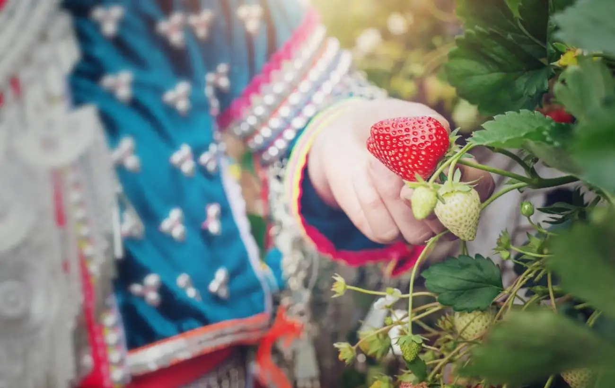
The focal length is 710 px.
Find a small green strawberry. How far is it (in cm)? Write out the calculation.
Pixel: (459, 208)
Opposite edges: (455, 171), (467, 240)
Apparent size = sqrt((467 - 455)^2 + (240 - 171)^2) = 70 px
Physical size: about 3.5 cm
Distance = focal length * physical size / apparent size = 710 * 3.5 / 70 = 35.5 cm
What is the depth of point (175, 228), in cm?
56.1
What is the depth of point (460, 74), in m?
0.392
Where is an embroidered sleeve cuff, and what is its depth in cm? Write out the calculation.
Pixel: (331, 219)
Opposite edges: (294, 145), (393, 274)
Apparent size = sqrt((393 - 294)^2 + (274 - 145)^2) = 163 px
Physical size: about 11.7 cm
Distance = focal length * physical size / apparent size = 710 * 11.7 / 163 = 51.0 cm
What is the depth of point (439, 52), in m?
0.494
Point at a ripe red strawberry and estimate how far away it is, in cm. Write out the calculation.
Pixel: (409, 145)
Opposite edges: (367, 142), (448, 148)
Apparent size = sqrt((448 - 367)^2 + (148 - 142)^2) = 81 px
Physical size: about 4.3 cm
Distance = focal length * physical size / apparent size = 710 * 4.3 / 81 = 37.7 cm
